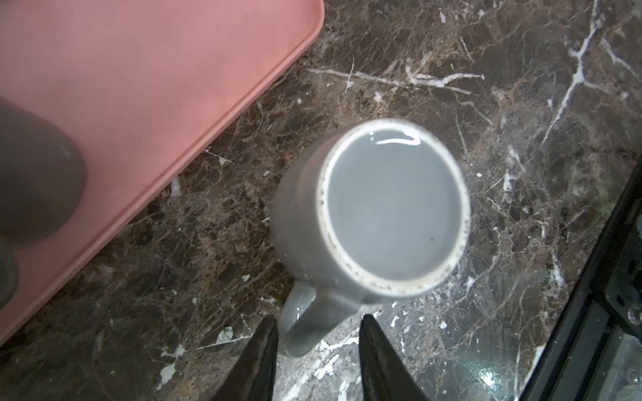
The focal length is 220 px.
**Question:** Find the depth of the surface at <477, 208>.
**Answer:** 7.7 in, roughly.

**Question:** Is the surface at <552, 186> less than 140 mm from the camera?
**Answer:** nope

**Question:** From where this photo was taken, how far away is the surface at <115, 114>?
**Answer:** I'd say 5.8 in.

